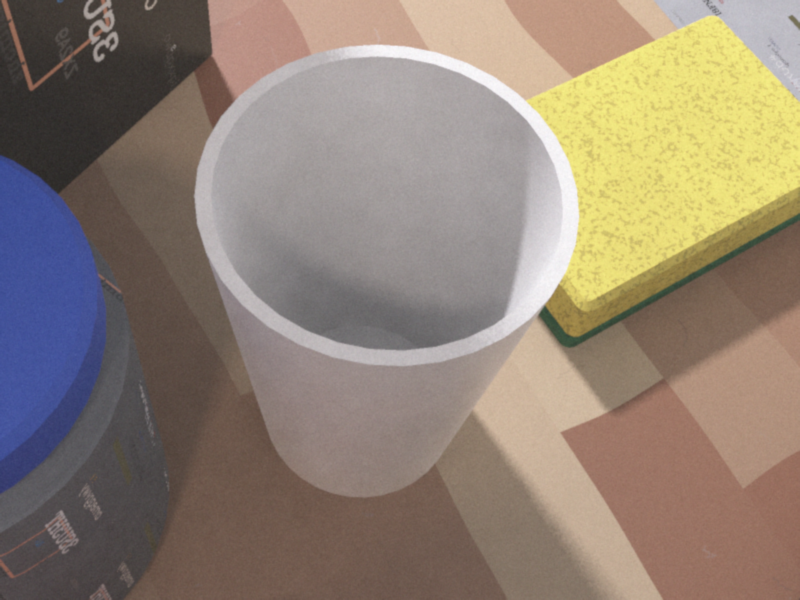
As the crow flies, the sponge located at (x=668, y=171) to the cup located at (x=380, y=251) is 9 centimetres.
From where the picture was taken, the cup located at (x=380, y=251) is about 28 centimetres away.
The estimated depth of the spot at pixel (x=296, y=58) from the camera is 36 centimetres.
